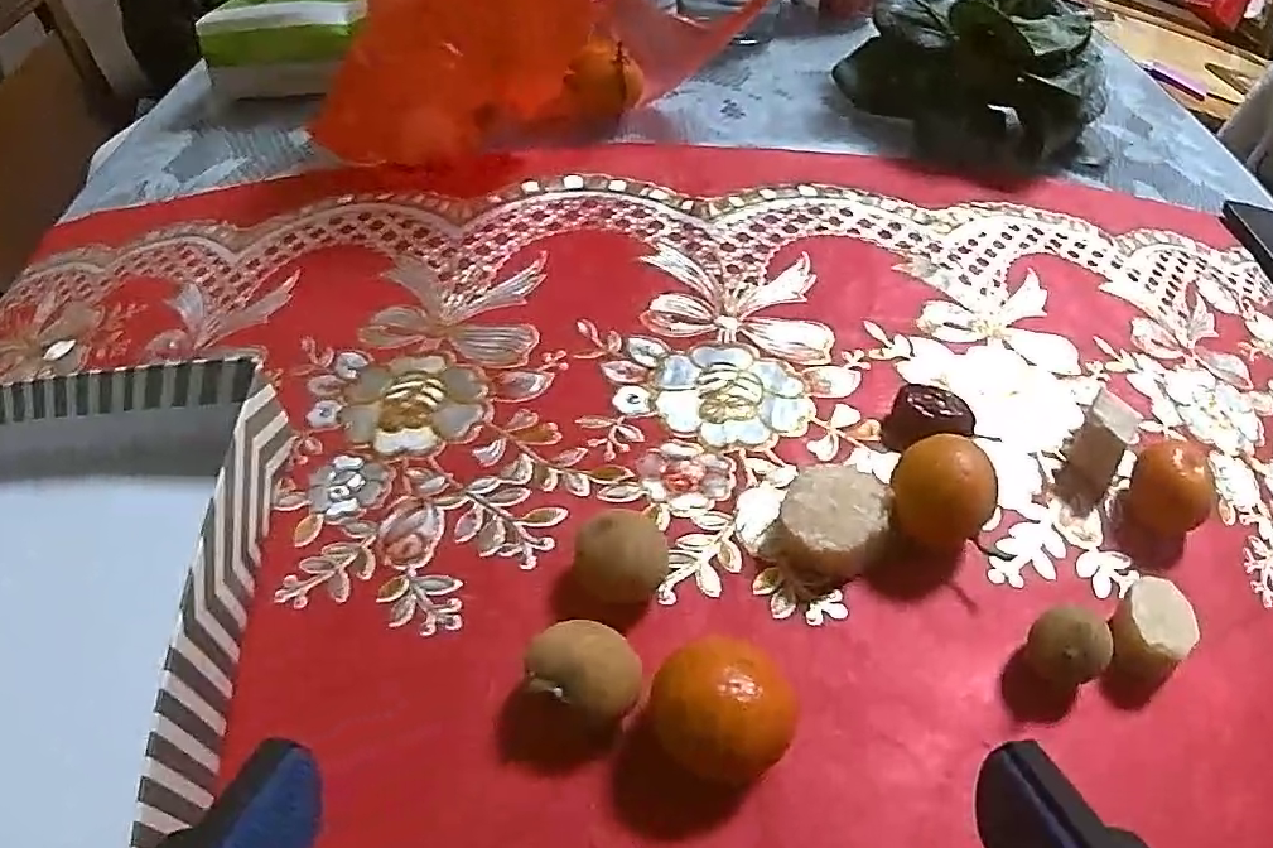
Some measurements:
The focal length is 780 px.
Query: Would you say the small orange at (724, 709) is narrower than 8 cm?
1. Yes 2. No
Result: 1.
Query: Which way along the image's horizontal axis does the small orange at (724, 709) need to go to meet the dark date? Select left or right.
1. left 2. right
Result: 2.
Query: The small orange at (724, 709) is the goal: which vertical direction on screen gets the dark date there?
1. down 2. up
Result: 1.
